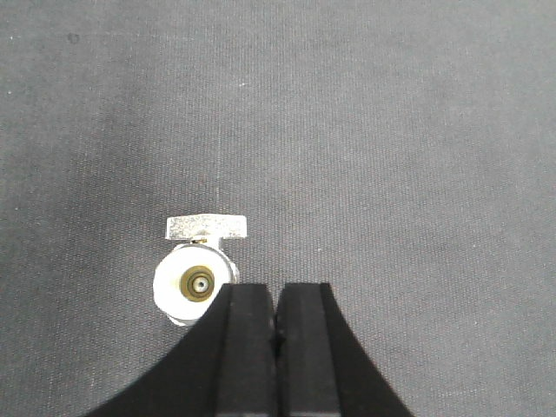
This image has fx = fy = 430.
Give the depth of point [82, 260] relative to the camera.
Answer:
28.9 cm
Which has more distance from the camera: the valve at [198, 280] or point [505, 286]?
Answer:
point [505, 286]
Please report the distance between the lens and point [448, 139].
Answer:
31.7 cm
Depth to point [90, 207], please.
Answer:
29.6 cm
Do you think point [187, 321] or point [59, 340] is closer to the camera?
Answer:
point [187, 321]
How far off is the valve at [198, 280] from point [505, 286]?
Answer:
21.0 cm
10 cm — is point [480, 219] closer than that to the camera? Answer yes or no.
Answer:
no
